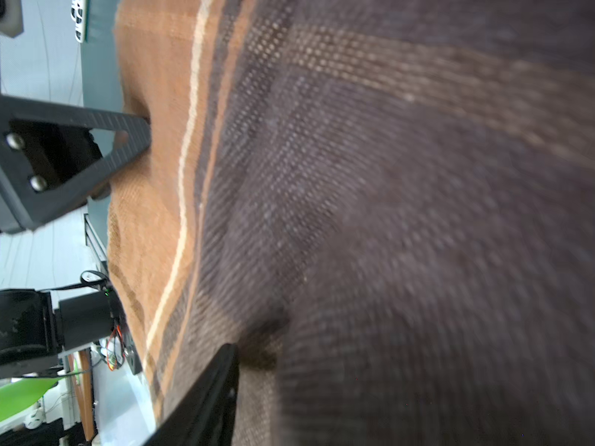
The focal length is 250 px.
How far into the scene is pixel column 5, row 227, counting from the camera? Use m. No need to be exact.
0.13
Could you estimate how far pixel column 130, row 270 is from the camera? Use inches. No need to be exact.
8
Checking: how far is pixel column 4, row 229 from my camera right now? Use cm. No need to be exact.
13
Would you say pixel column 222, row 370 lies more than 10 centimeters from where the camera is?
nope
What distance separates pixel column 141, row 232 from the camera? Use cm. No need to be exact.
18
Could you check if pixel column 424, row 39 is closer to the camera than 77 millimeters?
yep
